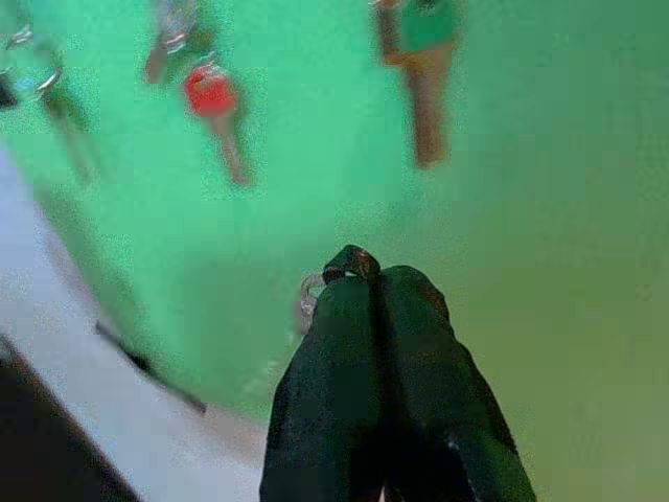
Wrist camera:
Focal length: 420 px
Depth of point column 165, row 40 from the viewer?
13.6 centimeters
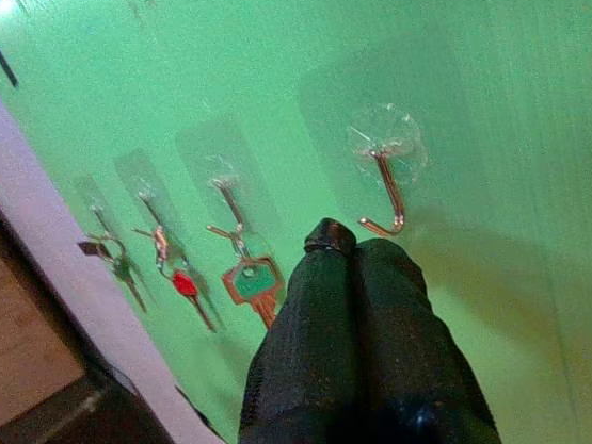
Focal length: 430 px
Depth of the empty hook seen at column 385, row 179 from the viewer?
12.3 centimeters
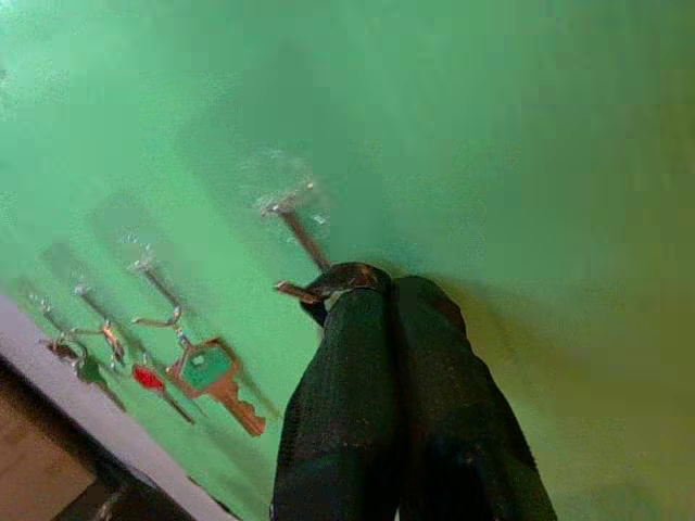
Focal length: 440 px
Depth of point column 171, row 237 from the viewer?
13.9 centimeters
